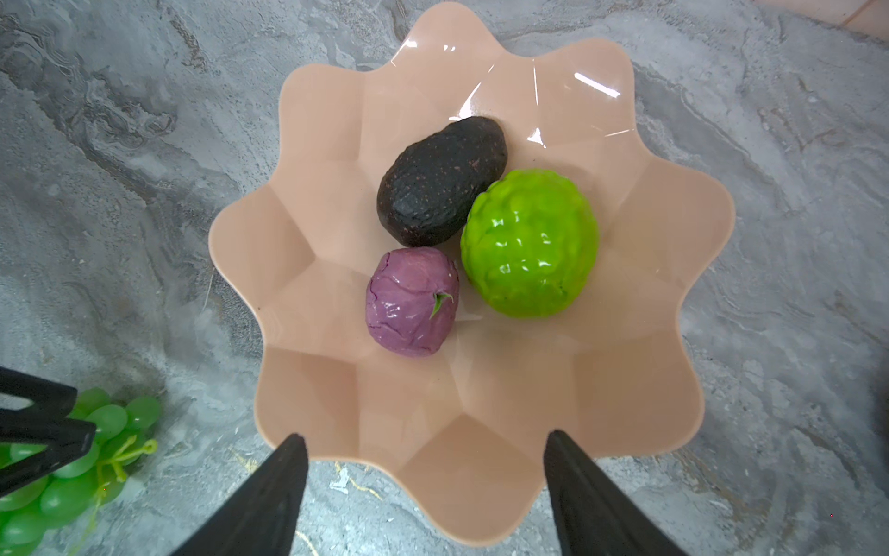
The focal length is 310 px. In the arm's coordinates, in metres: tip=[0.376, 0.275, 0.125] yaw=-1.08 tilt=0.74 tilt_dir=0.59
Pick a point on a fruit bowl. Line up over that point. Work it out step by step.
Fruit bowl: pixel (449, 418)
Going straight down, the gripper lands at: (431, 412)
Offset right in the picture ≈ 0.009 m
Offset up in the picture ≈ -0.002 m
Picture right, in the arm's axes = (cos(yaw), sin(yaw)) = (cos(-1.08), sin(-1.08)) = (0.471, -0.882)
Picture up, in the arm's axes = (-sin(yaw), cos(yaw)) = (0.882, 0.471)
Move = offset right × picture right + offset up × picture up = 0.009 × (0.471, -0.882) + (-0.002) × (0.882, 0.471) = (0.002, -0.009) m
Goal = tip + move = (0.376, 0.275) + (0.002, -0.009) = (0.378, 0.266) m
Length of the move = √(0.002² + (-0.009)²) = 0.009 m
Lined up to begin with (within 0.02 m)? 0.009 < 0.02, so yes
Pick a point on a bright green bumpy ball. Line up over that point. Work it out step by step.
Bright green bumpy ball: pixel (529, 242)
Going straight down, the gripper lands at: (431, 412)
Offset right in the picture ≈ 0.047 m
Offset up in the picture ≈ 0.073 m
Picture right, in the arm's axes = (cos(yaw), sin(yaw)) = (cos(-1.08), sin(-1.08)) = (0.471, -0.882)
Picture up, in the arm's axes = (-sin(yaw), cos(yaw)) = (0.882, 0.471)
Move = offset right × picture right + offset up × picture up = 0.047 × (0.471, -0.882) + 0.073 × (0.882, 0.471) = (0.087, -0.007) m
Goal = tip + move = (0.376, 0.275) + (0.087, -0.007) = (0.463, 0.268) m
Length of the move = √(0.087² + (-0.007)²) = 0.087 m
Lined up to begin with (within 0.02 m)? 0.087 ≥ 0.02, so no
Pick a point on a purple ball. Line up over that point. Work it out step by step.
Purple ball: pixel (415, 282)
Going straight down, the gripper lands at: (431, 412)
Offset right in the picture ≈ -0.007 m
Offset up in the picture ≈ 0.061 m
Picture right, in the arm's axes = (cos(yaw), sin(yaw)) = (cos(-1.08), sin(-1.08)) = (0.471, -0.882)
Picture up, in the arm's axes = (-sin(yaw), cos(yaw)) = (0.882, 0.471)
Move = offset right × picture right + offset up × picture up = -0.007 × (0.471, -0.882) + 0.061 × (0.882, 0.471) = (0.051, 0.035) m
Goal = tip + move = (0.376, 0.275) + (0.051, 0.035) = (0.427, 0.310) m
Length of the move = √(0.051² + 0.035²) = 0.062 m
Lined up to begin with (within 0.02 m)? 0.062 ≥ 0.02, so no
